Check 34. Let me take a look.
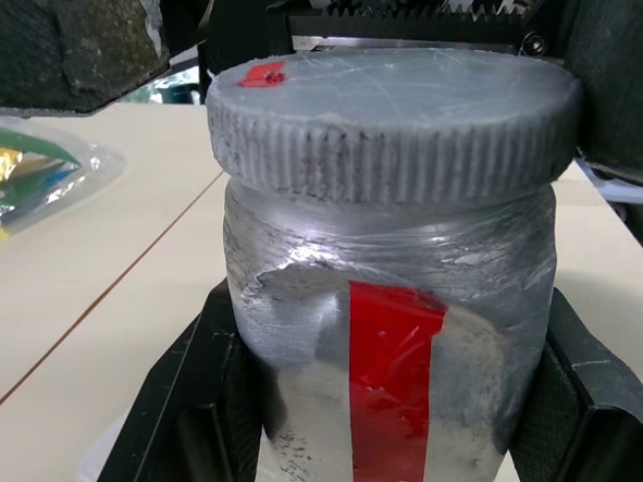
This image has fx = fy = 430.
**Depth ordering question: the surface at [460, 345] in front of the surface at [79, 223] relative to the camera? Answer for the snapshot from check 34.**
yes

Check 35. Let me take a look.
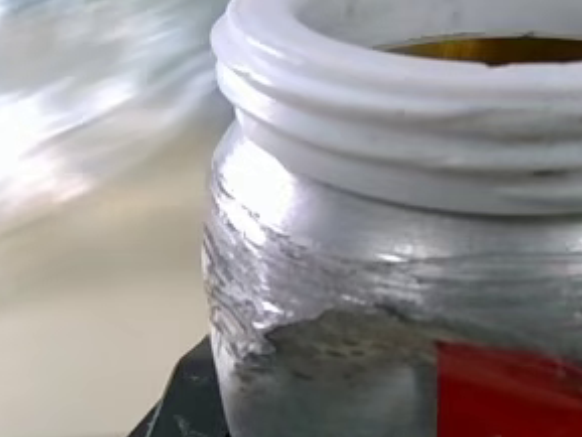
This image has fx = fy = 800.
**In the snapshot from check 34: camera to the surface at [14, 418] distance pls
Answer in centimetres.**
18.6 centimetres

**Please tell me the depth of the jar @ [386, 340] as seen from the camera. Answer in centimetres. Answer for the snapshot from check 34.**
5.7 centimetres

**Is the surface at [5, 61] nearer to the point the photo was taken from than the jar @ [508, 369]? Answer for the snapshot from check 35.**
no

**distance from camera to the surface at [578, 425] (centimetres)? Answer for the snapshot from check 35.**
5.1 centimetres

